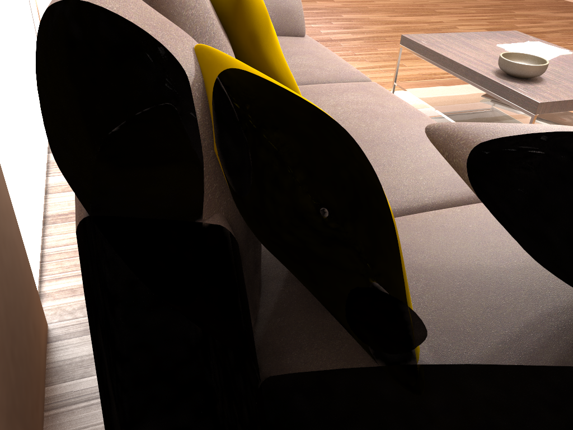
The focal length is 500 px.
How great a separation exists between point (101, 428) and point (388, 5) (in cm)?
651

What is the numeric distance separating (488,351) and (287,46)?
2000mm

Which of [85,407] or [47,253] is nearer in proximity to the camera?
[85,407]

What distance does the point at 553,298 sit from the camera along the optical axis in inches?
39.6

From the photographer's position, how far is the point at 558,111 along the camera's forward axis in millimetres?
2143

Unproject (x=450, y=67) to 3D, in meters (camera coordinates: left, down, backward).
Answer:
(-0.85, -0.76, -2.57)

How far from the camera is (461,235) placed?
1203 mm

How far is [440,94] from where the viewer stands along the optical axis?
117 inches

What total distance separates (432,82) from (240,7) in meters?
1.91

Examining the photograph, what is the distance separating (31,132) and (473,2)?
22.3ft

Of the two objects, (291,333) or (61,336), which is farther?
(61,336)

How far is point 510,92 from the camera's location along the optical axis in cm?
222

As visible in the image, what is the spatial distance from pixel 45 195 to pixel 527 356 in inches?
82.7

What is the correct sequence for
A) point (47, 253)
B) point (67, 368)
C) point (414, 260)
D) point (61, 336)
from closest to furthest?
point (414, 260) → point (67, 368) → point (61, 336) → point (47, 253)

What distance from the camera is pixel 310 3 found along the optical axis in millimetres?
6421

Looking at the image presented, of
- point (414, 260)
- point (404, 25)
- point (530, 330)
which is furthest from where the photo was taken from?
point (404, 25)

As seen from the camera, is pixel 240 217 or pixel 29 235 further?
pixel 29 235

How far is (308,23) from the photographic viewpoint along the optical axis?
17.9ft

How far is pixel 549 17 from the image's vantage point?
21.5ft

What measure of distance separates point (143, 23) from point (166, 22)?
0.14 metres

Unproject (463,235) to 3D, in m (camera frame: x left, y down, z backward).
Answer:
(-0.43, 0.05, -1.20)

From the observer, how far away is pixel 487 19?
6.18 metres

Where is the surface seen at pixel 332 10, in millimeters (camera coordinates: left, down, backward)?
(-560, -2503, -6091)
